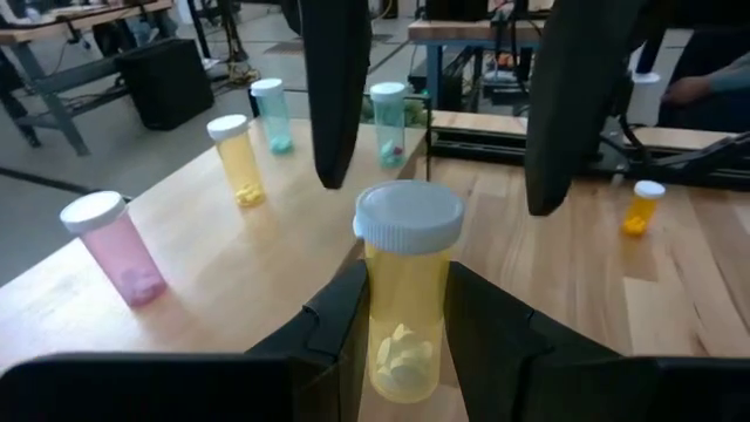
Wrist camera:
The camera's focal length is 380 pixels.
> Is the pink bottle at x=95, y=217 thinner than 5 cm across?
Yes
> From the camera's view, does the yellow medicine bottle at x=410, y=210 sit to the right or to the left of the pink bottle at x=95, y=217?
right
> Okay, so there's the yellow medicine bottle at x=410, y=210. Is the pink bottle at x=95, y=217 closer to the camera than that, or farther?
farther
